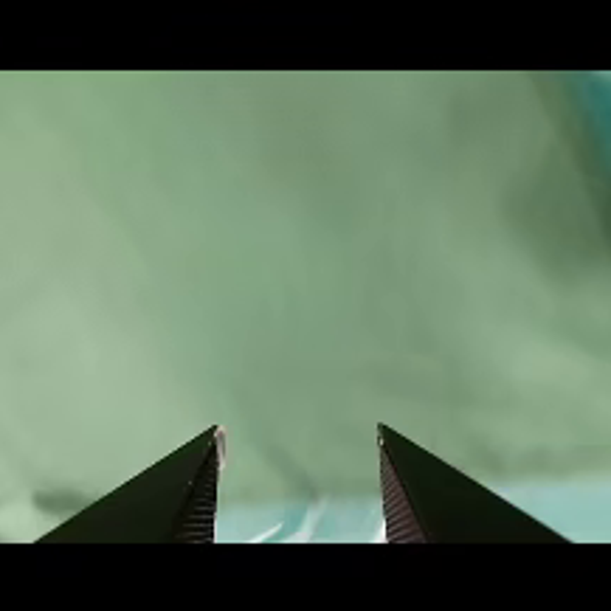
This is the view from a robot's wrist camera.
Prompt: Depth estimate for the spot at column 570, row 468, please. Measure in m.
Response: Maybe 0.234 meters.

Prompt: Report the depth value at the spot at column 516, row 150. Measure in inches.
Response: I'd estimate 7.4 inches.

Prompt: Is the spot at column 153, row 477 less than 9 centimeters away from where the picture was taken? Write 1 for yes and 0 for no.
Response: 0

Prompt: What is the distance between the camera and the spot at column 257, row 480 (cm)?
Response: About 31.4 centimeters from the camera.

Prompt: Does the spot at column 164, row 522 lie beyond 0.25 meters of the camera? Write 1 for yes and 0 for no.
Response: 0

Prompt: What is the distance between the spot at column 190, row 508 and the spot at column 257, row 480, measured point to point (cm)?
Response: About 18.8 centimeters apart.

